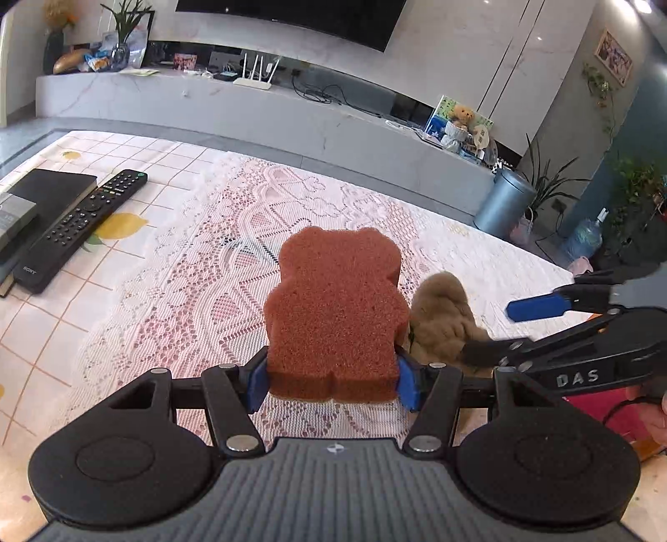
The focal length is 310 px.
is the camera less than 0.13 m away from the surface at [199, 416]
no

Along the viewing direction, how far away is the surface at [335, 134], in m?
about 1.50 m

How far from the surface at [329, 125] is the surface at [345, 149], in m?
about 0.16 m

